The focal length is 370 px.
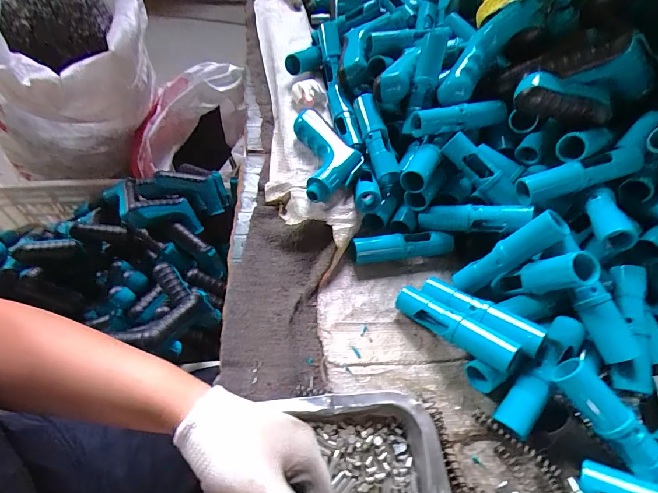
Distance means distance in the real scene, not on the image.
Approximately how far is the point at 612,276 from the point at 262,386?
1.205 feet

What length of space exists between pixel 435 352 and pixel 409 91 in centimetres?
31.8

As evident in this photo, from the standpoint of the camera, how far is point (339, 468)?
0.307 metres

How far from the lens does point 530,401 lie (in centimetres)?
33.1

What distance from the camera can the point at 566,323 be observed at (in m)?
0.364

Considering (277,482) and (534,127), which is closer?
(277,482)

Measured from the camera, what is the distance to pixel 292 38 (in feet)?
2.048

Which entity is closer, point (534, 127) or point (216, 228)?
point (534, 127)

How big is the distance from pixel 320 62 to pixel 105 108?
0.455 metres

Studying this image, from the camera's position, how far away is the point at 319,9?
70.6 cm

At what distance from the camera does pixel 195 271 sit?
69.5 centimetres

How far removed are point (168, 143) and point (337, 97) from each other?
1.890 feet

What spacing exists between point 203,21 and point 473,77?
1.924 m

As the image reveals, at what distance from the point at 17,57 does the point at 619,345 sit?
3.162 ft

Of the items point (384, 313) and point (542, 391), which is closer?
point (542, 391)

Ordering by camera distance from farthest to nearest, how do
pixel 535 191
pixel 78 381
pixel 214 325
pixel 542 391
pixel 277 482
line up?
pixel 214 325 > pixel 535 191 > pixel 542 391 > pixel 78 381 > pixel 277 482

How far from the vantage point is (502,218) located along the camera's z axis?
16.10 inches

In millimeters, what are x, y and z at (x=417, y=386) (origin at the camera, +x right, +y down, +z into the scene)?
(86, 137, 362)

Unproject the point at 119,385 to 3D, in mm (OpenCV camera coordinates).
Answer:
(-153, 102, 264)

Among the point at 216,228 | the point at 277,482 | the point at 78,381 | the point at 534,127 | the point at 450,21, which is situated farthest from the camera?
the point at 216,228

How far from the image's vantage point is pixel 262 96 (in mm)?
598

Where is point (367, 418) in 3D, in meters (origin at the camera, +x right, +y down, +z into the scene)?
(0.034, 0.152, 0.325)

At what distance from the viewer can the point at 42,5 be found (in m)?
0.915
